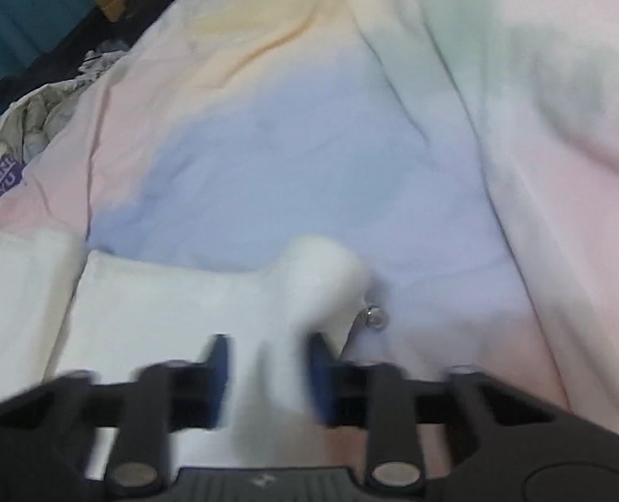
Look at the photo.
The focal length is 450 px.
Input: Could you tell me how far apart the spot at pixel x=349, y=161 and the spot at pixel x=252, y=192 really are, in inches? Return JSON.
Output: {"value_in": 2.8}
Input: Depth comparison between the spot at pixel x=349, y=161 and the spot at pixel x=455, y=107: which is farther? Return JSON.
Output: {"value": "spot at pixel x=349, y=161"}
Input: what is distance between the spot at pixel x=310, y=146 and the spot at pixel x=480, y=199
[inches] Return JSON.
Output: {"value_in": 5.0}
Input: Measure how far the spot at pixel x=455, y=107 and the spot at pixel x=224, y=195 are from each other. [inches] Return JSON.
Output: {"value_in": 6.5}
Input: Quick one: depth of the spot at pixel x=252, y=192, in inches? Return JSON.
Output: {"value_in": 11.7}
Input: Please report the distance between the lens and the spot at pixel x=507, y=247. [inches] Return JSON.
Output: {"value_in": 7.4}
